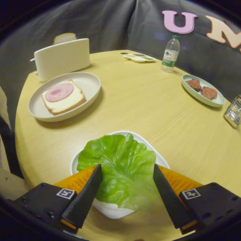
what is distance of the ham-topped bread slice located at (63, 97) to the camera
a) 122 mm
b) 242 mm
b) 242 mm
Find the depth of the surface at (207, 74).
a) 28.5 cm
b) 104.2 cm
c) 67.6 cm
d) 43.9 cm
d) 43.9 cm
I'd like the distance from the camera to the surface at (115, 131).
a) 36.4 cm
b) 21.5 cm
b) 21.5 cm
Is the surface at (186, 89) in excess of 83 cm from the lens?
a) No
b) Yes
a) No
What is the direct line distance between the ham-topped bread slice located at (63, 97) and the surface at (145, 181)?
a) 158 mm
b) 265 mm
b) 265 mm
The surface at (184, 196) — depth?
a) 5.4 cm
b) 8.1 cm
a) 5.4 cm
